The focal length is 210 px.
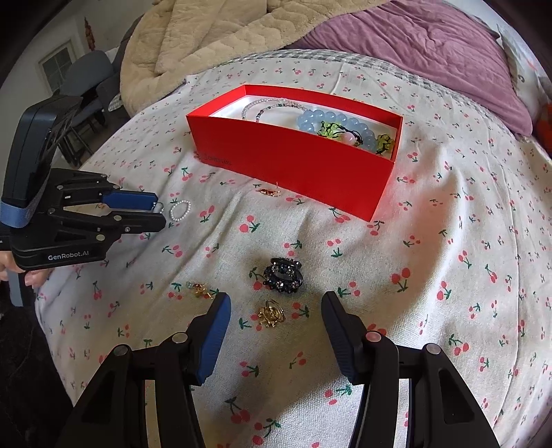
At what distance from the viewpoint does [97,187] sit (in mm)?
137

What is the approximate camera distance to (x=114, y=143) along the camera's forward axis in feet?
1.050

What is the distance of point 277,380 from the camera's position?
9.6cm

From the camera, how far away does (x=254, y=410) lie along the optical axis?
88mm

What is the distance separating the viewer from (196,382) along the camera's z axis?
5.7 cm

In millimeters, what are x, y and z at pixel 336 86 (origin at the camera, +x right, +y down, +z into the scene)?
(100, -262, 275)

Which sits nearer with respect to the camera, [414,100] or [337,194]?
[337,194]

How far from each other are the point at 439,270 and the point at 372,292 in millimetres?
48

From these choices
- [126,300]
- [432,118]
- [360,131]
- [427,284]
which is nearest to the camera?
[427,284]

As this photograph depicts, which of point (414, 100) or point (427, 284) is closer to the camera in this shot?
point (427, 284)

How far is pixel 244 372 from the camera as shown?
0.104 m

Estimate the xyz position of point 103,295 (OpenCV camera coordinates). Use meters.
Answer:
(-0.147, 0.045, 0.132)

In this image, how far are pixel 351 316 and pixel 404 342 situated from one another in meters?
0.039

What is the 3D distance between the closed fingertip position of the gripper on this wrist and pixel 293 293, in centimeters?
1.0

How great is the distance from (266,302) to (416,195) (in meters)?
0.155

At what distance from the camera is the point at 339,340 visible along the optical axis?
0.078 metres

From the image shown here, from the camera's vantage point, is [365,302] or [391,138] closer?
[365,302]

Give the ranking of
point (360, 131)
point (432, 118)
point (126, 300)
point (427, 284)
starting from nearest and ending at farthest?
point (427, 284), point (126, 300), point (360, 131), point (432, 118)

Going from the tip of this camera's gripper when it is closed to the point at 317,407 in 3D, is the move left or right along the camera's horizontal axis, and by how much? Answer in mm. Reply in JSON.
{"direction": "right", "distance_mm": 18}

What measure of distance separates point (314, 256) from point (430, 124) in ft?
0.842

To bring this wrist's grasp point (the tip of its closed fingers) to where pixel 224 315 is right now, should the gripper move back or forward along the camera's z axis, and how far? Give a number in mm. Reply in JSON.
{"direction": "back", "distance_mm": 29}

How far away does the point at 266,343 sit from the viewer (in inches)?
4.45

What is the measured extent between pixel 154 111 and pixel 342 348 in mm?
575

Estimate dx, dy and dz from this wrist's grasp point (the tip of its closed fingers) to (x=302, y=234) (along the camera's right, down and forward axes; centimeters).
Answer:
(1.6, -4.2, 1.7)

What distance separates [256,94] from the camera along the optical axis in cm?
20.0

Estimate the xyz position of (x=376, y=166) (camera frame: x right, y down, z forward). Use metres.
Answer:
(0.059, -0.045, 0.111)

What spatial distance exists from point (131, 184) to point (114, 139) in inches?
11.84
